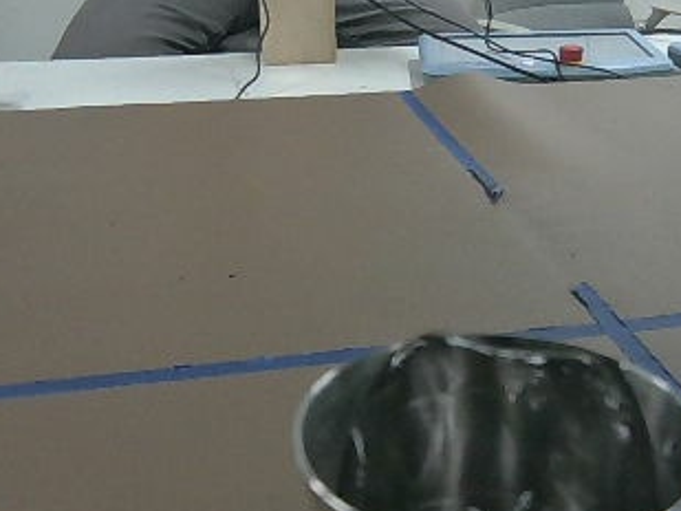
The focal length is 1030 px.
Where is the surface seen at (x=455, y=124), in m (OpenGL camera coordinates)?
(0.076, 0.087, -0.674)

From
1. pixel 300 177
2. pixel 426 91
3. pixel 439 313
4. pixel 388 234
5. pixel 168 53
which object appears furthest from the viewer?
pixel 168 53

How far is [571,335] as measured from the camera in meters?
0.394

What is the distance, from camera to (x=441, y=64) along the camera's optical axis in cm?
120.2

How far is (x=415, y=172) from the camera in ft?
1.917

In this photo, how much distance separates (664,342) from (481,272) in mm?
95

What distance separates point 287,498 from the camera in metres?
0.307

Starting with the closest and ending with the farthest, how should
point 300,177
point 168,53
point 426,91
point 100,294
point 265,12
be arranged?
point 100,294, point 300,177, point 426,91, point 265,12, point 168,53

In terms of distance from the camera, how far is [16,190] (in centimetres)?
57.4

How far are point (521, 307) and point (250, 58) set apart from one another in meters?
1.042

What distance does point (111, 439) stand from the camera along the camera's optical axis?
34.2 cm

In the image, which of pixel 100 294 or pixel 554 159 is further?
pixel 554 159

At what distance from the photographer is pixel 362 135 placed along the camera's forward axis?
65.9cm

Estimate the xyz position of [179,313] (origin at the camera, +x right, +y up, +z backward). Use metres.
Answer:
(-0.065, -0.023, -0.424)

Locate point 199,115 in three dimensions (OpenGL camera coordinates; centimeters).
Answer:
(-9.7, 9.7, -71.1)

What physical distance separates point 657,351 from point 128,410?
193 mm

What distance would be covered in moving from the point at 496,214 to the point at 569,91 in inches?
10.48

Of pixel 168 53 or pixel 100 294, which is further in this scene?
pixel 168 53

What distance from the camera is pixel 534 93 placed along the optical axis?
0.749 meters

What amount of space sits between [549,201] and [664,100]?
0.240 metres

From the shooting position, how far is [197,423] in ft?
1.141

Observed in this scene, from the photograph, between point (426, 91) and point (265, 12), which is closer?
point (426, 91)

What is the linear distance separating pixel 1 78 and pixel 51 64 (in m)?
0.085
